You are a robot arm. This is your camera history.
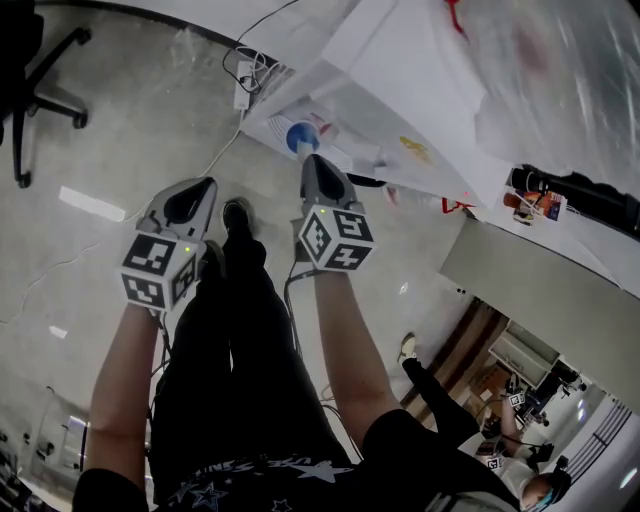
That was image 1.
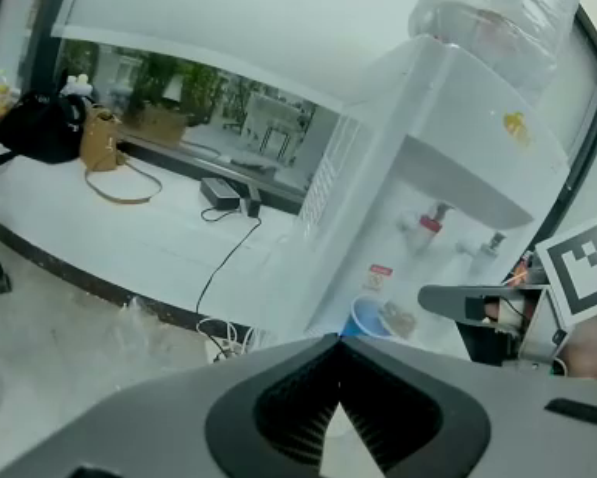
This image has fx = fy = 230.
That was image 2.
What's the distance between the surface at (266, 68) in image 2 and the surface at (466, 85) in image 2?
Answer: 0.721 m
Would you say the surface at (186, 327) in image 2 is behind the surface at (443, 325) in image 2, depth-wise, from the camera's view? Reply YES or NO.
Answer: YES
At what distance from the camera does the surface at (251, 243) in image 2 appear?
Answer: 0.604 m
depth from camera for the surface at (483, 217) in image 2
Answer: 0.263 m
